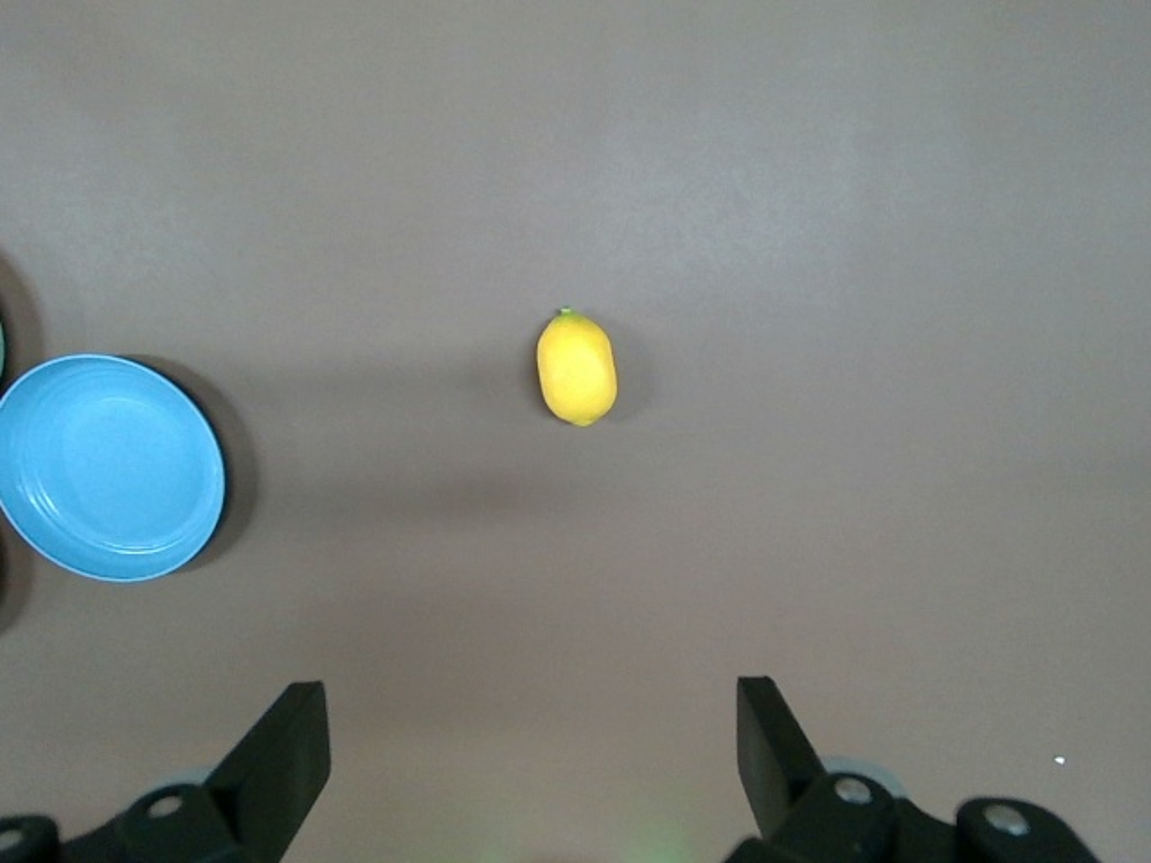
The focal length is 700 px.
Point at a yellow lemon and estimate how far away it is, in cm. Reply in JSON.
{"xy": [572, 351], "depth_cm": 52.1}
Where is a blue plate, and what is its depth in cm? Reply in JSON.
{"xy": [110, 453], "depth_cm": 59.3}
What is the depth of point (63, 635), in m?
0.638
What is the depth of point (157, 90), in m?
0.538
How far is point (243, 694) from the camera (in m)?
0.648
